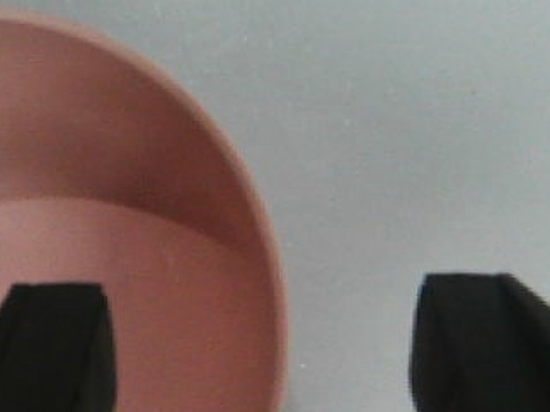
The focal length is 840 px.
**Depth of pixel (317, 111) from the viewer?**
Approx. 23 cm

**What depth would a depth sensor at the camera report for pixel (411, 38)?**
Approx. 23 cm

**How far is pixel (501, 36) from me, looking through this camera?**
Approx. 23 cm

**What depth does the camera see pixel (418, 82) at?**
Approx. 23 cm

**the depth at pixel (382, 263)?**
Approx. 23 cm

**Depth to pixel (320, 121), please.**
Approx. 23 cm

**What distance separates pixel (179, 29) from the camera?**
Approx. 23 cm

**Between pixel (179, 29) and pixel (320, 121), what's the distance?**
Approx. 5 cm

